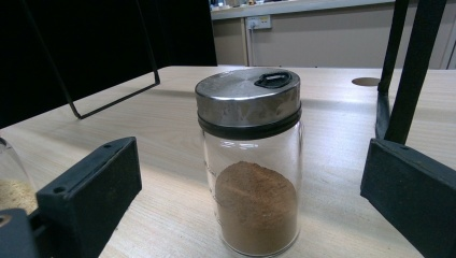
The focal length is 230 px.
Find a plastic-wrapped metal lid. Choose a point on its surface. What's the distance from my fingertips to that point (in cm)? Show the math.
Where the fingertips would meet: pixel (246, 142), depth: about 11.2 cm
Plastic-wrapped metal lid: pixel (247, 98), depth: about 10.2 cm
Forward = object depth - fingertip depth = 10.2 - 11.2 = -1.0 cm
Right of the fingertips: about 0.0 cm
Down from the fingertips: about -2.0 cm
Distance = sqrt(forward^2 + right^2 + down^2) = sqrt((-1.0)^2 + 0.0^2 + (-2.0)^2) = 2.2 cm
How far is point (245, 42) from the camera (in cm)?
176.2
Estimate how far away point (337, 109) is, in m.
0.320
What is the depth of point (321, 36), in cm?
149.0
